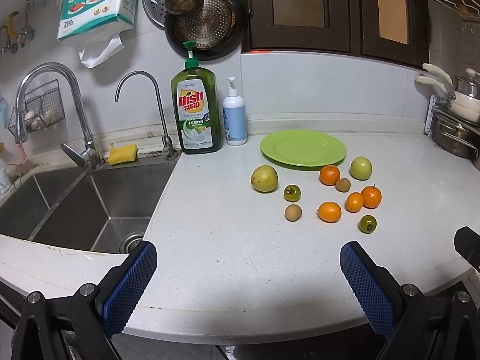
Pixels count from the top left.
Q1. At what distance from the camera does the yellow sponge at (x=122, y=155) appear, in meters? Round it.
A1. I'd estimate 0.60 m.

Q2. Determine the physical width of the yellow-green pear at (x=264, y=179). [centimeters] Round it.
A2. 5 cm or so.

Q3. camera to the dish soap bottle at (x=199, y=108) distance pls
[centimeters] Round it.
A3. 51 cm, roughly.

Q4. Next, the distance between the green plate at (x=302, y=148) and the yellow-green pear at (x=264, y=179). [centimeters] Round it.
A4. Roughly 22 cm in a straight line.

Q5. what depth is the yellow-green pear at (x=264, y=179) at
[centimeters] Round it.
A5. About 39 cm from the camera.

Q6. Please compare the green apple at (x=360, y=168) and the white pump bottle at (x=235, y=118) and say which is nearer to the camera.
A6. The green apple sits closer.

